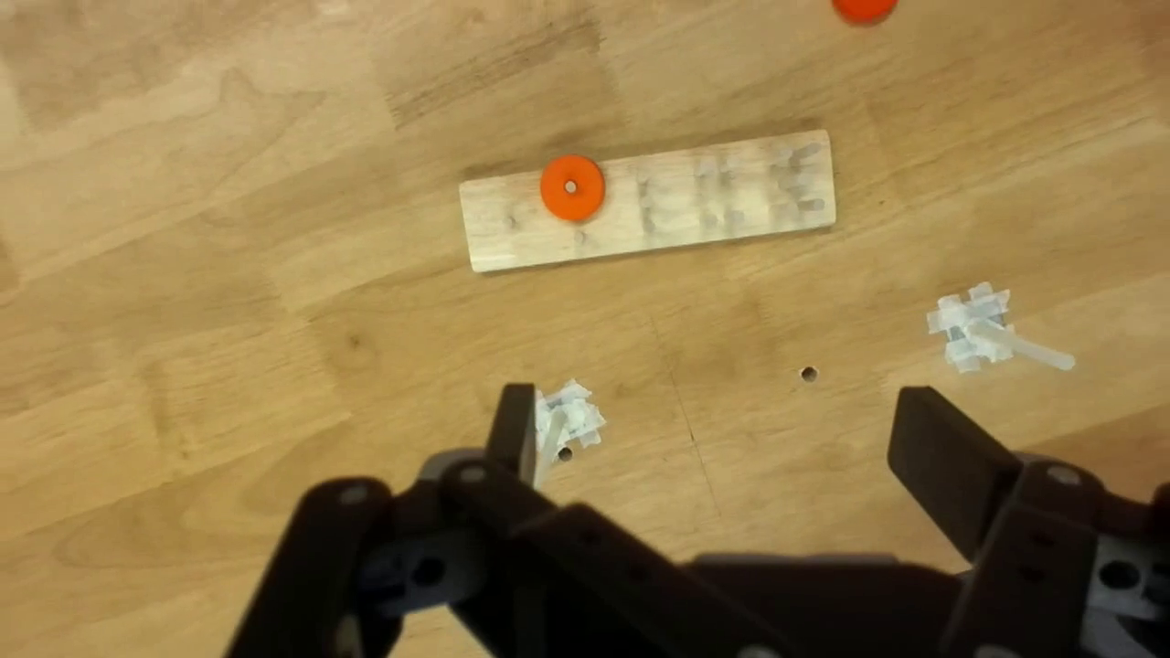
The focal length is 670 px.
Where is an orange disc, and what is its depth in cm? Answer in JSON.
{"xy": [570, 179], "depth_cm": 38.8}
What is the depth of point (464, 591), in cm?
11.6
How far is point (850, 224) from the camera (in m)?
0.397
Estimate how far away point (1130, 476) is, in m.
0.404
